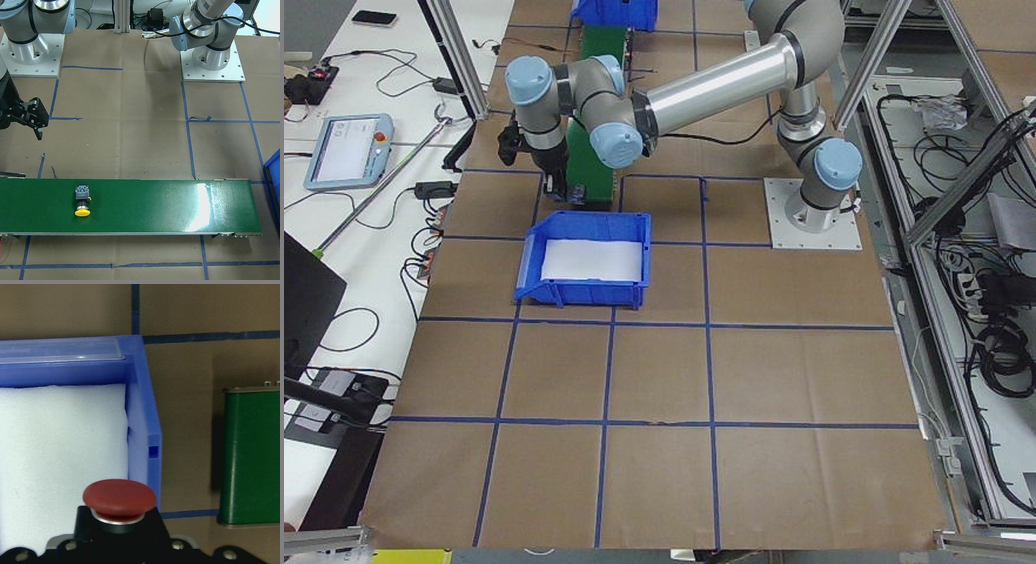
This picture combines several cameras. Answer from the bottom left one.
Q: narrower than 0.8 in, the red cap seen at (119, 497)? Format: JSON
A: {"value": false}
Q: I want to know how far the red cap seen at (119, 497) is from the camera. Measure in inches. No need to be exact. Format: JSON
A: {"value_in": 6}
